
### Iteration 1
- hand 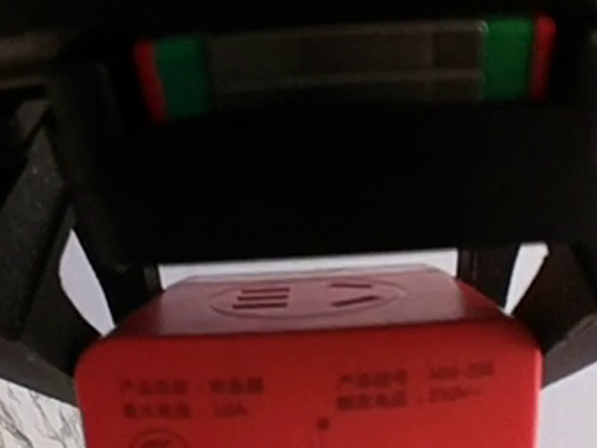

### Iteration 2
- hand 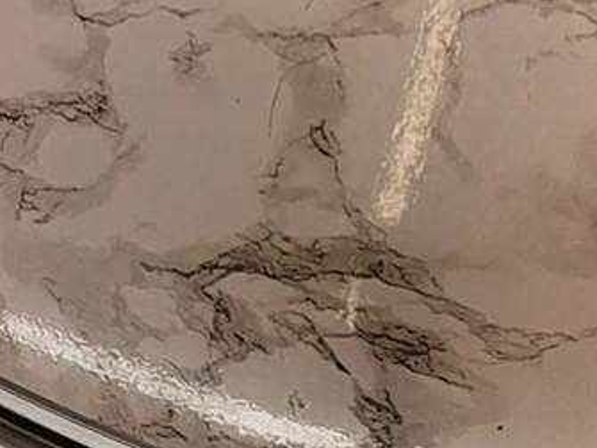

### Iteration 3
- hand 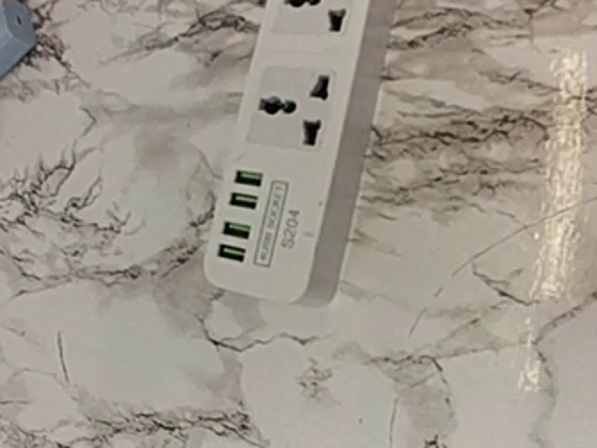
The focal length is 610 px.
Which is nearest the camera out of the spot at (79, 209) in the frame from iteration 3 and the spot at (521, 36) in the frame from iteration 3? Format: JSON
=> {"answer": "spot at (521, 36) in the frame from iteration 3"}
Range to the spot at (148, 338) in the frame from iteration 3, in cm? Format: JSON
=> {"answer_cm": 29.7}
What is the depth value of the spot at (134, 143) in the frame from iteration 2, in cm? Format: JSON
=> {"answer_cm": 22.7}
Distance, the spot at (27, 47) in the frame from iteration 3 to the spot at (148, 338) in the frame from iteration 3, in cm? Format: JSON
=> {"answer_cm": 20.9}
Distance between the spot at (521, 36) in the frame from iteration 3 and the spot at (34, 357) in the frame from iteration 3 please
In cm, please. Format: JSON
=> {"answer_cm": 30.5}
